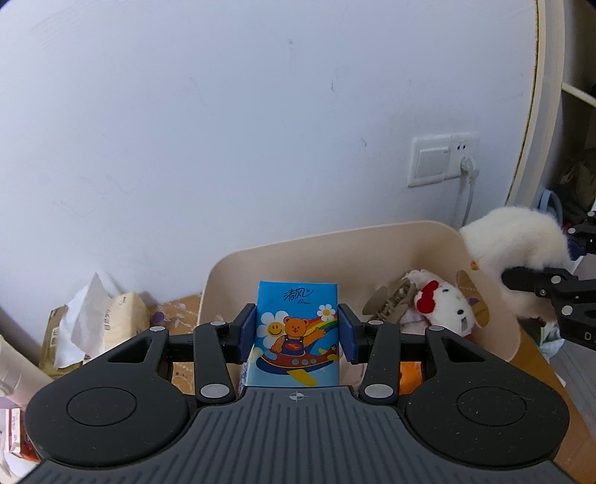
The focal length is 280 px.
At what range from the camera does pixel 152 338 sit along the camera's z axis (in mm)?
88

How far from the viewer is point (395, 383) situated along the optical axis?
63mm

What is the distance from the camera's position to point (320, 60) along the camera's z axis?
27.0cm

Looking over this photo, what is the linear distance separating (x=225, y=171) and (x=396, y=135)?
24.7 cm

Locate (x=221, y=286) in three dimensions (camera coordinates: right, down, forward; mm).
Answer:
(-85, 48, 305)

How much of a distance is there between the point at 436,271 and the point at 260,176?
10.21 inches

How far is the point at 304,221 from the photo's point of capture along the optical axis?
40.8 centimetres

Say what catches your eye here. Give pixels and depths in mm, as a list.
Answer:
- tissue pack [298,334]: 128 mm
- bin [491,334]: 233 mm

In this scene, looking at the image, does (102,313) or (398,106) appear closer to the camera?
(102,313)

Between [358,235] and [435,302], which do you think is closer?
[435,302]

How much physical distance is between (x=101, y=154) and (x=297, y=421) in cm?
32.7

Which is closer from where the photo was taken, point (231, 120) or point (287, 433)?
point (287, 433)

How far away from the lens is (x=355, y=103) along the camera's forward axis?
1.043 ft

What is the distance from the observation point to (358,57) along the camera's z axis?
0.278m

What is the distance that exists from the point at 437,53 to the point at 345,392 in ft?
1.436

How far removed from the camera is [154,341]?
0.086 metres

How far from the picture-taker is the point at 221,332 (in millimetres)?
104

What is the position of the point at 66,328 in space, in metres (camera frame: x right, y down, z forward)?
(-0.337, 0.124, 0.289)
